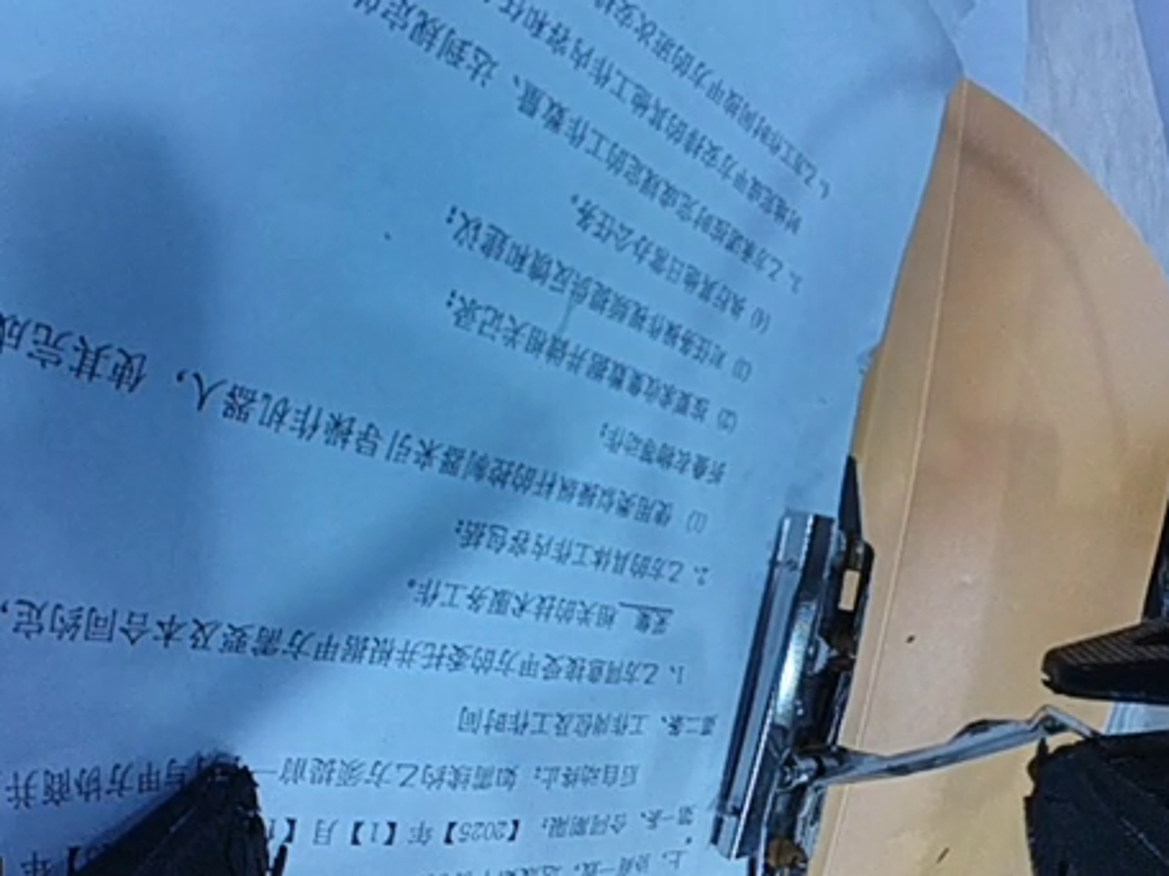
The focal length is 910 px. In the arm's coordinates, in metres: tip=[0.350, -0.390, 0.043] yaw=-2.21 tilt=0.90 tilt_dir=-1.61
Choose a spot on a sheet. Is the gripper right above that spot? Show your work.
Sheet: pixel (367, 172)
Where the gripper would land: (477, 742)
Offset right in the image ≈ -0.017 m
Offset up in the image ≈ 0.073 m
Image right, in the arm's axes = (cos(yaw), sin(yaw)) = (cos(-2.21), sin(-2.21)) = (-0.597, -0.803)
Image up, in the arm's axes = (-sin(yaw), cos(yaw)) = (0.803, -0.597)
Move = offset right × image right + offset up × image up = -0.017 × (-0.597, -0.803) + 0.073 × (0.803, -0.597) = (0.069, -0.030) m
Target = tip + move = (0.350, -0.390) + (0.069, -0.030) = (0.419, -0.420) m
Length of the move = √(0.069² + (-0.030)²) = 0.075 m
Lined up (within 0.02 m)? 0.075 ≥ 0.02, so no
